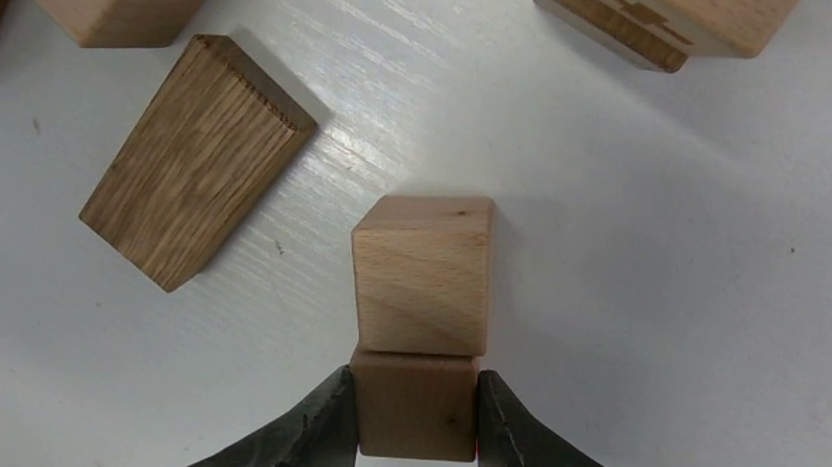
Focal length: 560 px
State the distance between the gripper fingertips and the paler wood block @ (x=423, y=273). Answer in centimeters. Roughly is fine.
4 centimetres
Fingertips to the tan wood block @ (x=414, y=408): how far? Answer in centimeters. Roughly is fine.
2 centimetres
Looking at the image, is the oak cuboid situated on the gripper's left or right?
left
What's the approach distance from the fingertips to the oak cuboid? Answer in centimeters. Roughly is fine.
3 centimetres
